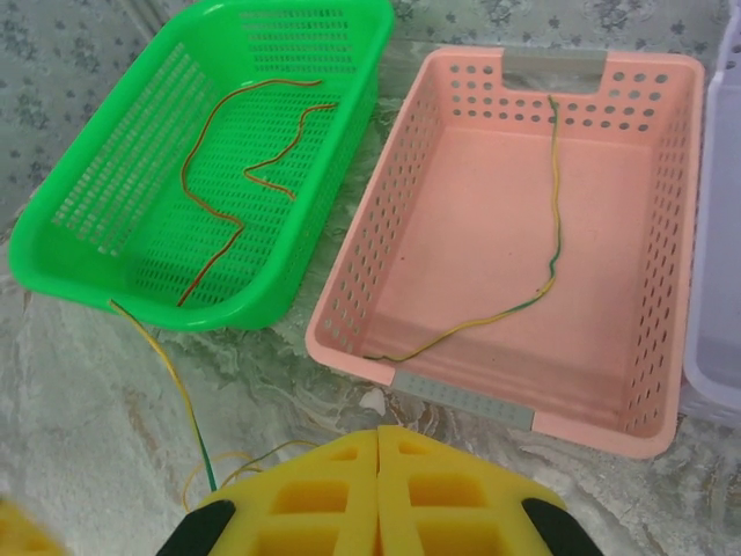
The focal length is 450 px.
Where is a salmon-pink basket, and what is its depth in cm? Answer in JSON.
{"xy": [448, 243], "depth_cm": 39.2}
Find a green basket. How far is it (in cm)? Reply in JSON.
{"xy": [111, 228], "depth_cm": 45.0}
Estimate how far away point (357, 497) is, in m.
0.065
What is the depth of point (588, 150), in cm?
40.5
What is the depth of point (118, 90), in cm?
44.7
